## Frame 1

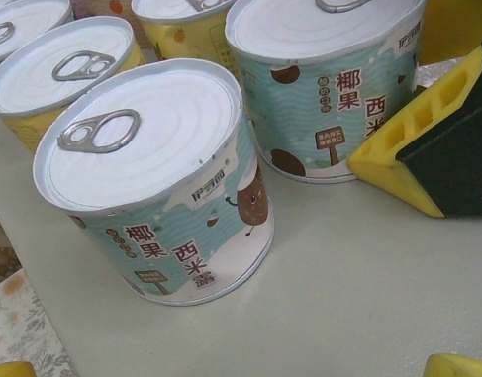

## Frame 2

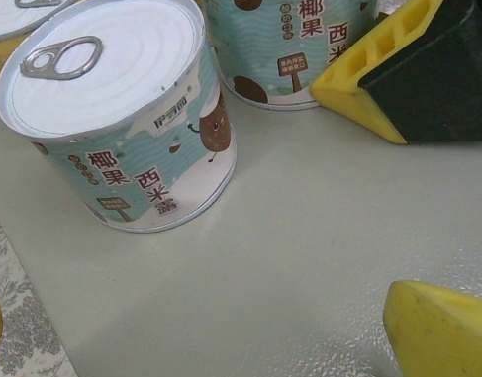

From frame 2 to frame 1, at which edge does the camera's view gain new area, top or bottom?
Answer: Top.
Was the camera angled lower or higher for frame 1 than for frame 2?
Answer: Higher.
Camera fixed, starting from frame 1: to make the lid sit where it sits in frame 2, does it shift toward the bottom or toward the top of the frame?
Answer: Toward the top.
